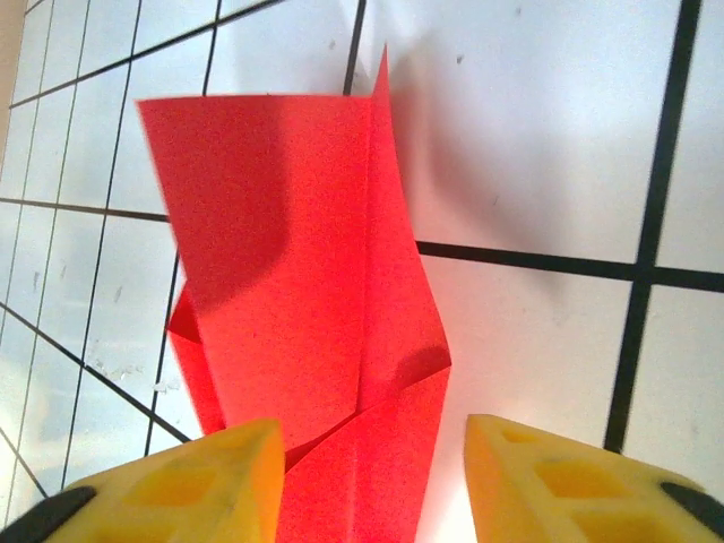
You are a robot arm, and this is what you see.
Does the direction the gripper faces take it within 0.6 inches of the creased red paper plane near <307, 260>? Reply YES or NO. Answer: NO.
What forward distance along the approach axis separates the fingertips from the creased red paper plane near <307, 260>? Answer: About 1.9 inches along the axis.
